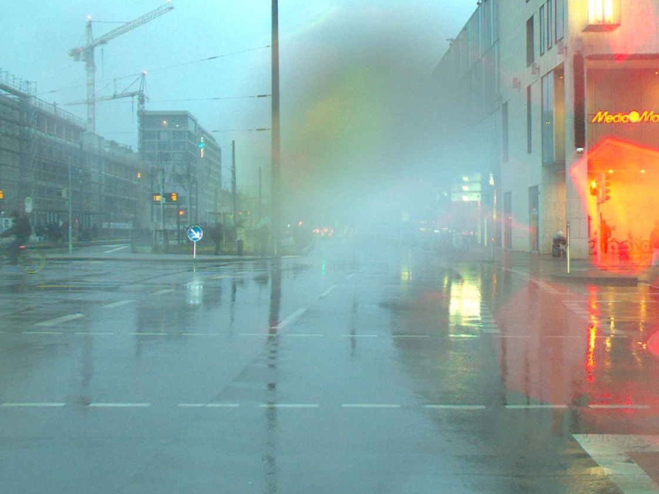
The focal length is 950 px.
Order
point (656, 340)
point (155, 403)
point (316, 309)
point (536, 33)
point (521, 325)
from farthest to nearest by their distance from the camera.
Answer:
1. point (521, 325)
2. point (536, 33)
3. point (316, 309)
4. point (656, 340)
5. point (155, 403)

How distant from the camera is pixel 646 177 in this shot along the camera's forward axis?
50316 mm

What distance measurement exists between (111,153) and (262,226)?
8449mm

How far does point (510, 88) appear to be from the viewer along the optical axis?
58257mm

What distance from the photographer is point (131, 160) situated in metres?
39.3

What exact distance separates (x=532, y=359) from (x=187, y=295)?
2142 cm

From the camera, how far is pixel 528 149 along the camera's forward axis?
53.8 metres

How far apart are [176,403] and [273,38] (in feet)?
129

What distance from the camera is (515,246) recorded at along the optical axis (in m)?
56.0

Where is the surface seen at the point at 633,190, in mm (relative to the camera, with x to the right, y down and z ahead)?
(16421, -2914, 50371)

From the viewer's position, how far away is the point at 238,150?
39.8 m

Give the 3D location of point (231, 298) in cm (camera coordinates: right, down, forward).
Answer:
(-403, 204, 3977)

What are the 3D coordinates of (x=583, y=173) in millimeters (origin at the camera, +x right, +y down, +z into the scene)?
(12073, -3322, 44443)

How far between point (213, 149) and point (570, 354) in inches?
751

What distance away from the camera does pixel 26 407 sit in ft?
26.1

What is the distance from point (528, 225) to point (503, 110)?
34.0ft

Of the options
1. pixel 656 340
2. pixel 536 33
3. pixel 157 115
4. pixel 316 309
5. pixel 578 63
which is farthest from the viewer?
pixel 536 33

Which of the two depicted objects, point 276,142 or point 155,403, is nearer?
point 155,403

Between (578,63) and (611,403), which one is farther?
(578,63)

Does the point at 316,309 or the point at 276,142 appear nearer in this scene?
the point at 316,309

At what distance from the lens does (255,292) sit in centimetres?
3986

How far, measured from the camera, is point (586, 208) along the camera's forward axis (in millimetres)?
44496

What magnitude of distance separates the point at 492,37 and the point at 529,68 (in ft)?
11.1
